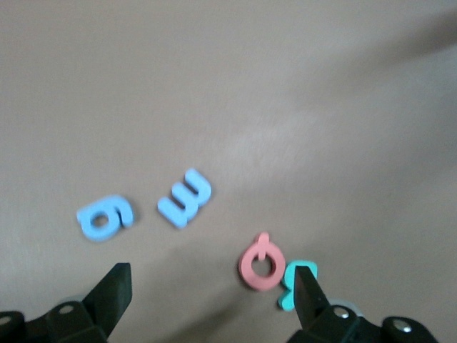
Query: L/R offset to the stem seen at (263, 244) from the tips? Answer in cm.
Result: 3.4 right
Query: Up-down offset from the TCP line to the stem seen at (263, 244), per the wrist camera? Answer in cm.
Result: 0.9 up
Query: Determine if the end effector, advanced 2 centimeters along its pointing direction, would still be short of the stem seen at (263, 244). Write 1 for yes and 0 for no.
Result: 1
